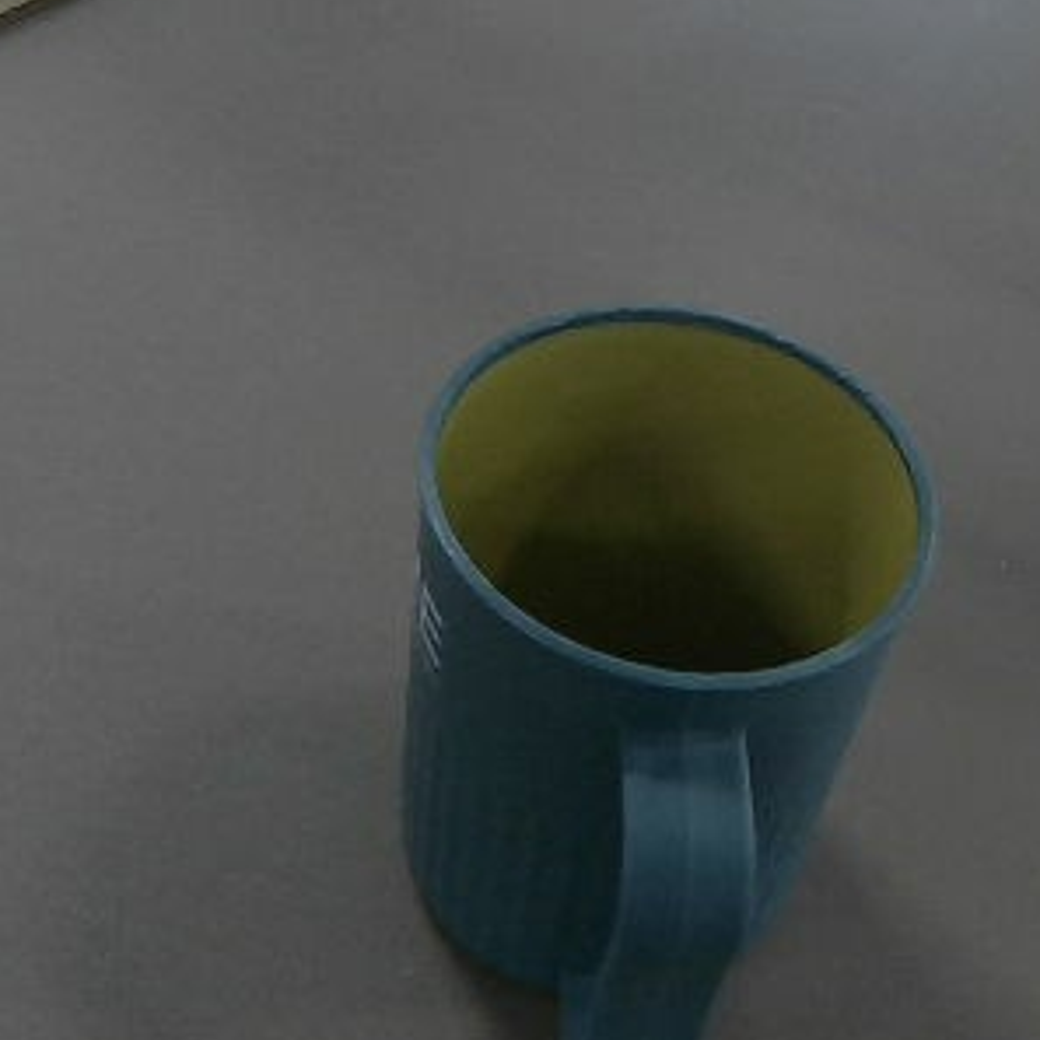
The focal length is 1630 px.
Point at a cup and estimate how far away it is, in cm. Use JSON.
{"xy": [674, 520], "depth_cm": 26.3}
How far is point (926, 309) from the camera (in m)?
0.390
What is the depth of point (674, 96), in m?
0.454
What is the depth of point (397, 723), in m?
0.283
